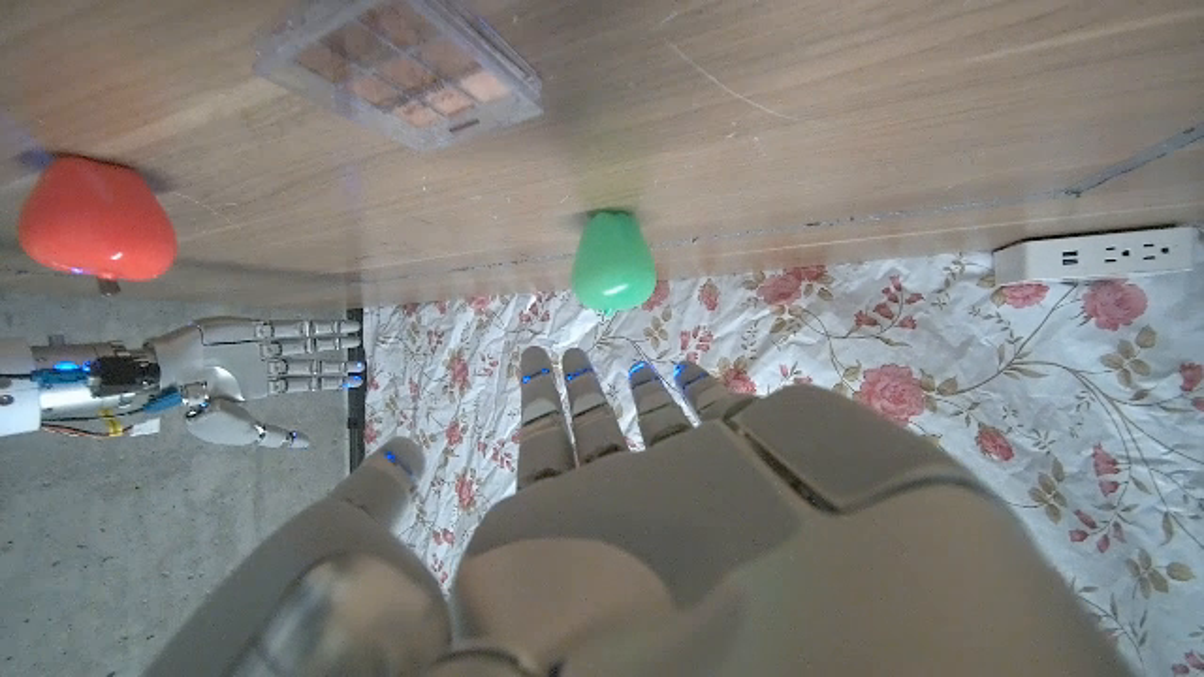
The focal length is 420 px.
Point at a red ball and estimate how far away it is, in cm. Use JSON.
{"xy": [95, 224], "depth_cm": 21.8}
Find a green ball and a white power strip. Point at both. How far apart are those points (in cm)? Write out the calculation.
Green ball: pixel (612, 264), depth: about 32.9 cm
White power strip: pixel (1080, 260), depth: about 48.3 cm
Offset in the image plane: about 54.5 cm
Depth offset = 48.3 - 32.9 = 15.4 cm
Total distance = sqrt(offset in the image plane^2 + depth offset^2) = sqrt(54.5^2 + 15.4^2) = 56.6 cm
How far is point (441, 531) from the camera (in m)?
0.943
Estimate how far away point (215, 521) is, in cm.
85.0
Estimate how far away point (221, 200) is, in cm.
29.0
